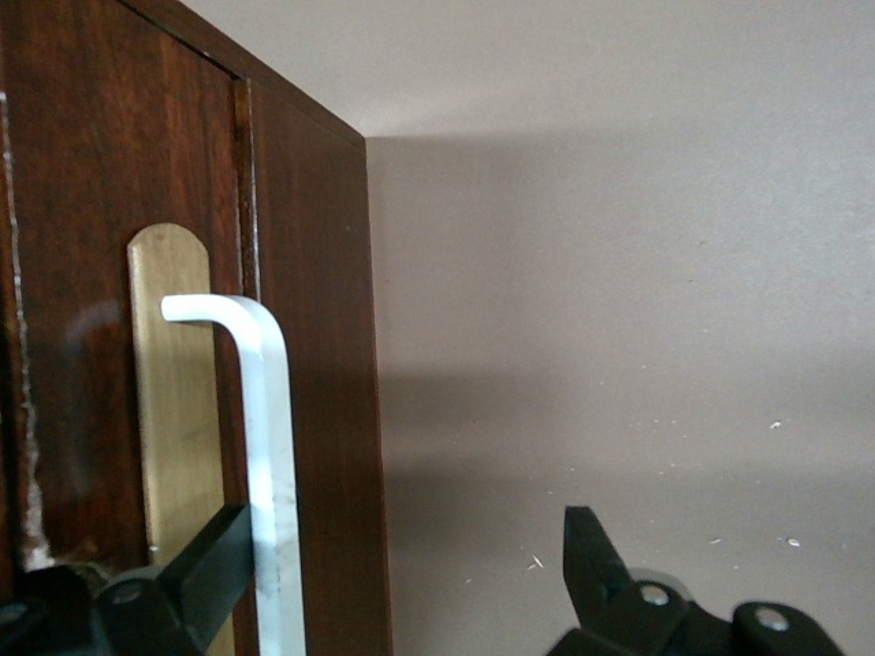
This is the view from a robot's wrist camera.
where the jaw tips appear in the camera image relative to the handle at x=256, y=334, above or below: below
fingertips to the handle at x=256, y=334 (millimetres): 77
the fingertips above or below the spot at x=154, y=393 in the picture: below
